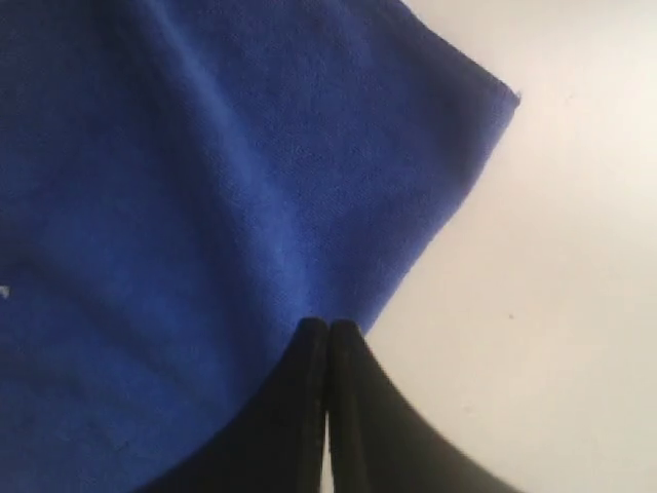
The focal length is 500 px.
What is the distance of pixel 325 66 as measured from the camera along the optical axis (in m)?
0.200

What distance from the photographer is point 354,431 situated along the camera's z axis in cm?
7.3

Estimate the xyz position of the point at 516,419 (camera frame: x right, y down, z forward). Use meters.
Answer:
(0.093, 0.094, 0.249)

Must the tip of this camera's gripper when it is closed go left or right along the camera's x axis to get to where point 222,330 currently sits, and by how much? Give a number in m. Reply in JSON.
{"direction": "left", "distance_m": 0.040}

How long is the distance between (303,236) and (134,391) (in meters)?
0.087

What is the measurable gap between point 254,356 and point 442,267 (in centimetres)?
9.2

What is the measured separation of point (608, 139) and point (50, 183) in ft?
0.799

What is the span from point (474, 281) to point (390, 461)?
17.9 centimetres

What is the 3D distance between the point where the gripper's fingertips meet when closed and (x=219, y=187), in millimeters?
93

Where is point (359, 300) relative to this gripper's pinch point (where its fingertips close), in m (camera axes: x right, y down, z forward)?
(0.014, -0.001, 0.093)

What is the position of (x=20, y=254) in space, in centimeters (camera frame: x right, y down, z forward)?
(-10.5, 0.9, 17.5)

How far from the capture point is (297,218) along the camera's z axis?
0.665ft

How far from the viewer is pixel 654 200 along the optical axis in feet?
0.853

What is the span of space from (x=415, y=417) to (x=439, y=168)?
15.6cm

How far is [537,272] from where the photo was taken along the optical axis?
0.798ft

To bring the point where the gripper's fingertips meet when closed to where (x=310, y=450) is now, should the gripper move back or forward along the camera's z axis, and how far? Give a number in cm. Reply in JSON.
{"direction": "back", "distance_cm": 5.2}

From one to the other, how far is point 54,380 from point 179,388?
0.143 feet

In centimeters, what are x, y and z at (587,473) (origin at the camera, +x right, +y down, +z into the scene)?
(13.6, 12.9, 26.7)

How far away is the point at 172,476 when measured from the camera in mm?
61

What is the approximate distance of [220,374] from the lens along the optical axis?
0.201 meters

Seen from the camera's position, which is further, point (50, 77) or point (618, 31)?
point (618, 31)

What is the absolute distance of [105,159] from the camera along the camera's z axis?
7.14 inches

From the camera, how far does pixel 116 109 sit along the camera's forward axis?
0.592 feet

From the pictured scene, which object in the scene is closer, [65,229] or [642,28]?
[65,229]
